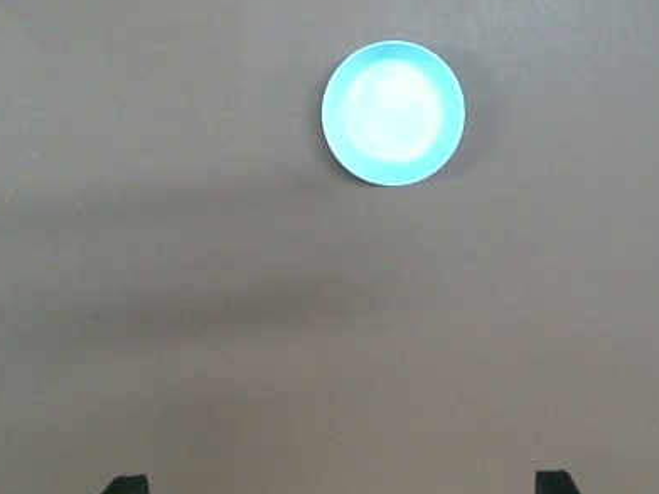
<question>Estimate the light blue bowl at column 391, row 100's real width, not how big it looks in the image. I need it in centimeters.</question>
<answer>12.3 cm</answer>
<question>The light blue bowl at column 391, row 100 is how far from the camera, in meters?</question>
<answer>0.584 m</answer>
